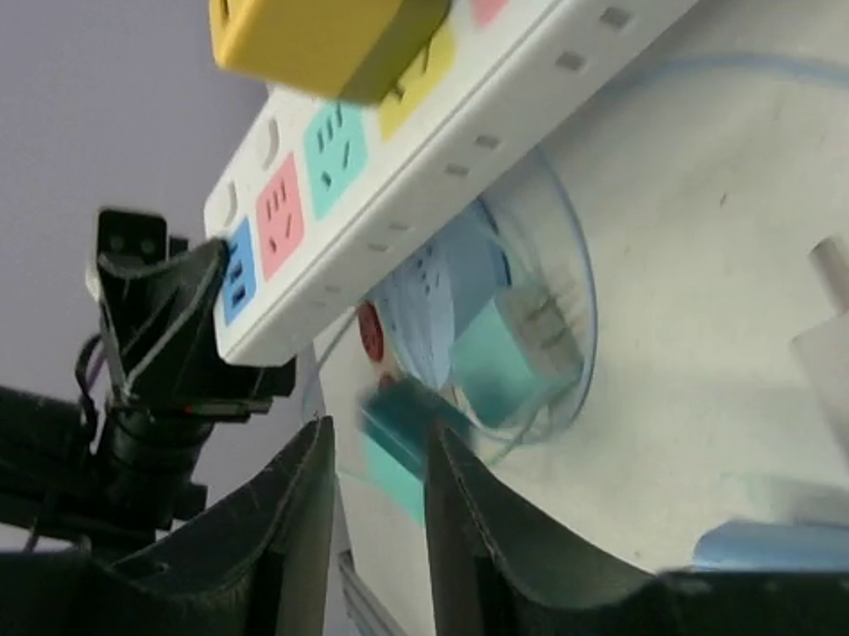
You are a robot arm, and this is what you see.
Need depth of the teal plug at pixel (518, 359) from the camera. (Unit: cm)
Its depth is about 25.7 cm.

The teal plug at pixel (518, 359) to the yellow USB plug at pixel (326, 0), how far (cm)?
Around 14.3 cm, point to point.

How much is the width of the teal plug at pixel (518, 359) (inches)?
Somewhere near 2.0 in.

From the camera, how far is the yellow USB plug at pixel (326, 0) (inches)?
Approximately 6.2 in.

